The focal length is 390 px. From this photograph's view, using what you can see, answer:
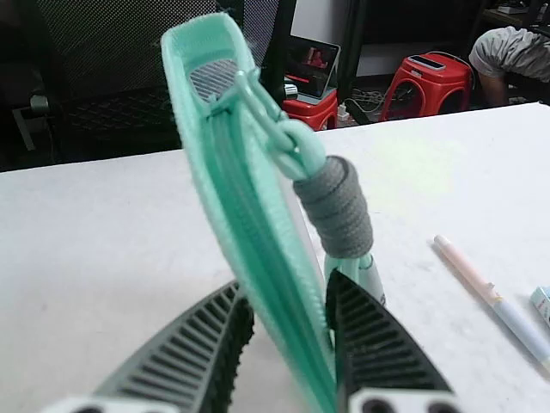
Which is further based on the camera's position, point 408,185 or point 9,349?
point 408,185

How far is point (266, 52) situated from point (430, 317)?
583 mm

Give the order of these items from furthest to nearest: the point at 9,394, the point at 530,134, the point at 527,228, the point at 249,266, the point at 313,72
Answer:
1. the point at 313,72
2. the point at 530,134
3. the point at 527,228
4. the point at 9,394
5. the point at 249,266

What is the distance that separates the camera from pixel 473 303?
319 mm

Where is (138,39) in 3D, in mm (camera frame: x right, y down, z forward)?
(-213, -260, 614)

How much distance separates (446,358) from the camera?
0.280 metres

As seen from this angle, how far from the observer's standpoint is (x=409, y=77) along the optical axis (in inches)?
76.17

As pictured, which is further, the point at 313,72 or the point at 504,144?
the point at 313,72

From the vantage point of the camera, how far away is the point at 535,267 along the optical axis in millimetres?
353

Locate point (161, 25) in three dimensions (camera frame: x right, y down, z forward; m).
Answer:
(-0.178, -0.282, 0.614)

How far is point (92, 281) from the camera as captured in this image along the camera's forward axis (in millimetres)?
323

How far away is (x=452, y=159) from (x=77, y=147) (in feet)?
1.975

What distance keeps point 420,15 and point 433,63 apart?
0.352m

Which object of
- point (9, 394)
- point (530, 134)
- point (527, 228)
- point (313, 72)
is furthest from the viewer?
point (313, 72)

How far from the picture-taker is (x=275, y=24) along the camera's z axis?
70.4cm

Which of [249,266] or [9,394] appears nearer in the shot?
[249,266]

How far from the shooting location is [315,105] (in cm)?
126.5

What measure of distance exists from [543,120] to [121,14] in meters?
0.658

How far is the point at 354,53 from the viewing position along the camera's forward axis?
203.1 centimetres

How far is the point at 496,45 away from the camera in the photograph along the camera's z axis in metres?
1.543

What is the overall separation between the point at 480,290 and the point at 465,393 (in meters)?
0.094

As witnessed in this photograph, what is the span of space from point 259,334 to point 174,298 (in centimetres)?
7.6

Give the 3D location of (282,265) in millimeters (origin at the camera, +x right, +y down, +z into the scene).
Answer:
(2, 19, 120)
